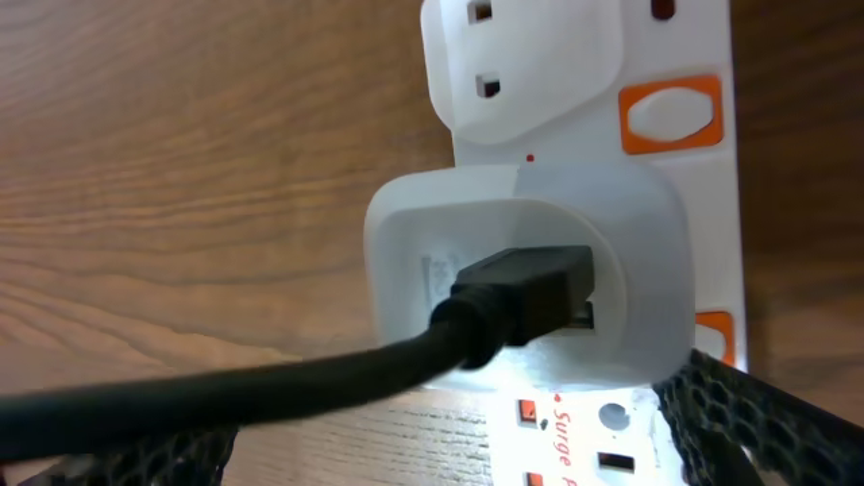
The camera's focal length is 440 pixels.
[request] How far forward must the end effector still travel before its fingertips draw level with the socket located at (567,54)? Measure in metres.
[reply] 0.037 m
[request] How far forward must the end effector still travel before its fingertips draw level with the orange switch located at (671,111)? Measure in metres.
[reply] 0.029 m
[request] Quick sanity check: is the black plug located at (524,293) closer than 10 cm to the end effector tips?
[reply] yes
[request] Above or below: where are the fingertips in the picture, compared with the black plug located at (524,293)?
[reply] below
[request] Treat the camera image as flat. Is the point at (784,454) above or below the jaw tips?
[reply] below
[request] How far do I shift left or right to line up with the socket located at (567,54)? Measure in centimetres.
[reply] right 3.2 cm
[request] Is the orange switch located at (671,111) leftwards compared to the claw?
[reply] no
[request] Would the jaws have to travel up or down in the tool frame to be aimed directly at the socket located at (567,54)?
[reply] up
